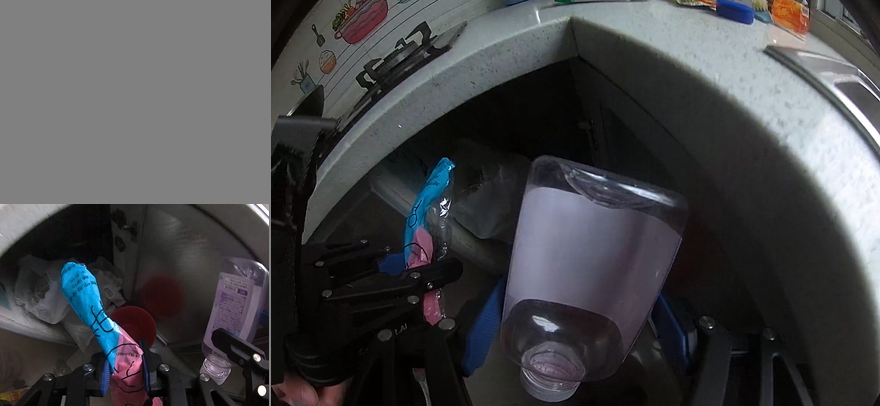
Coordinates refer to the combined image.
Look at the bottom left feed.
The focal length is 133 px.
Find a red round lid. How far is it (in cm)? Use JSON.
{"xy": [136, 324], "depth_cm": 72.4}
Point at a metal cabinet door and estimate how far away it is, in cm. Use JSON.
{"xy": [184, 259], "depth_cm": 23.4}
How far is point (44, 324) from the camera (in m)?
0.41
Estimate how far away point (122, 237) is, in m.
0.33
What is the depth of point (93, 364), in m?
0.08
